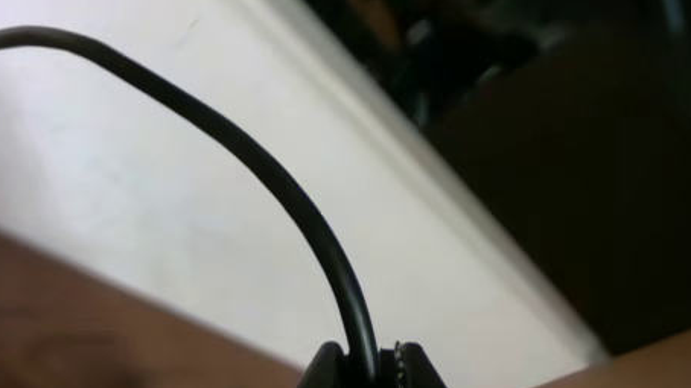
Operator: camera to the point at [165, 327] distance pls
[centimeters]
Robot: ~62.2 cm
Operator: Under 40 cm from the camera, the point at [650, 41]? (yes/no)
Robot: no
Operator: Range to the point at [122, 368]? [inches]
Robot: ~21.6 in
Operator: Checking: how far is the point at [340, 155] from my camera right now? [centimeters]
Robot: ~48.3 cm
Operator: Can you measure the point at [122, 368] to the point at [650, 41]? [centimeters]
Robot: ~76.4 cm
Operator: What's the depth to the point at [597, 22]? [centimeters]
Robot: ~62.2 cm
